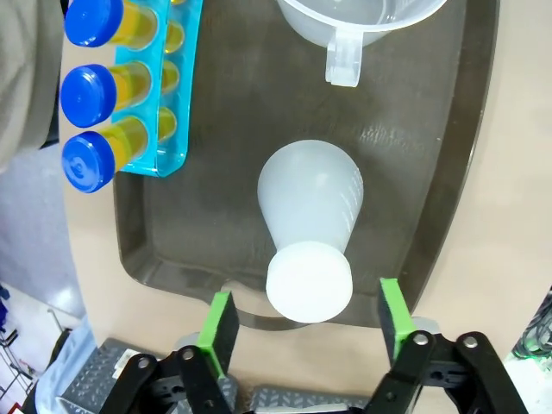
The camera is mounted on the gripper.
Quick one: how much further out is pixel (x=363, y=372) than the tray near (x=431, y=172)?
Answer: The camera's distance to pixel (x=363, y=372) is greater than its distance to the tray near (x=431, y=172) by 11.0 cm.
Tell me how far into the scene pixel (x=58, y=182) sits, measured from the camera.
Answer: The estimated depth of pixel (x=58, y=182) from the camera is 134.3 cm.
Between pixel (x=486, y=330) and the conical flask near (x=310, y=228), which is nearer the lens?
Answer: Of the conical flask near (x=310, y=228) and pixel (x=486, y=330), the one in front from the camera's view is the conical flask near (x=310, y=228).
Pixel (x=22, y=194) farther than pixel (x=405, y=77) by?
Answer: Pixel (x=22, y=194) is farther from the camera than pixel (x=405, y=77) by 119.0 cm.
